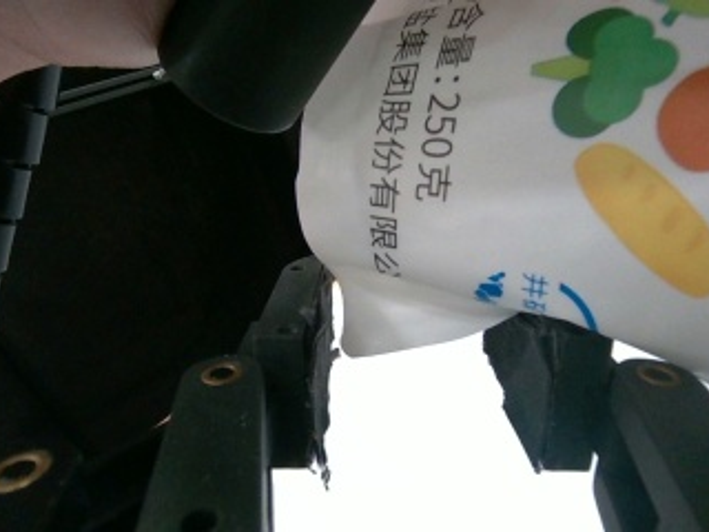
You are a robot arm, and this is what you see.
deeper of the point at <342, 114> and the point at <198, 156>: the point at <198, 156>
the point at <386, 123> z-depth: 4 inches
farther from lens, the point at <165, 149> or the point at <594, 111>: the point at <165, 149>
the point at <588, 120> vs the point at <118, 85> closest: the point at <588, 120>
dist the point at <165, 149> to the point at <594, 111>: 41 inches
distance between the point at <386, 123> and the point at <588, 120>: 2 inches
